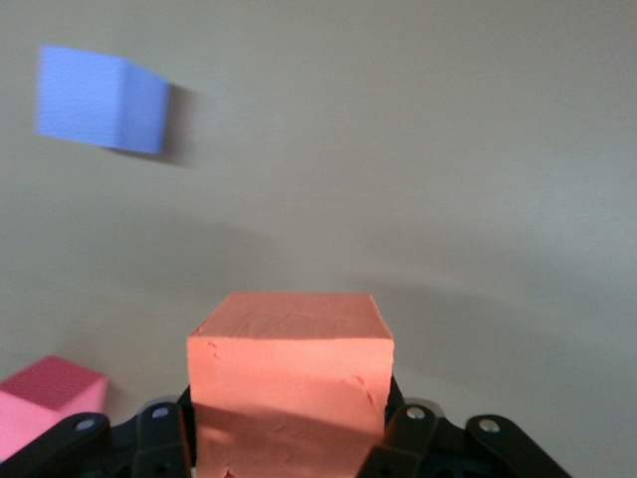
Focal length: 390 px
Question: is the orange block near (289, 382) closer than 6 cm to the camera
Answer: Nope

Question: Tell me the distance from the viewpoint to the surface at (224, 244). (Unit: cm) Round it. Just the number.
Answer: 33

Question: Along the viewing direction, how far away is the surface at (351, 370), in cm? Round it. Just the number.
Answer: 12

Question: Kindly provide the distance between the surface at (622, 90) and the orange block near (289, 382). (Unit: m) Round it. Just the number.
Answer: 0.32

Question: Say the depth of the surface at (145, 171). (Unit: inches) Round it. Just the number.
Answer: 13

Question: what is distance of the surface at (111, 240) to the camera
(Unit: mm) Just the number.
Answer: 338

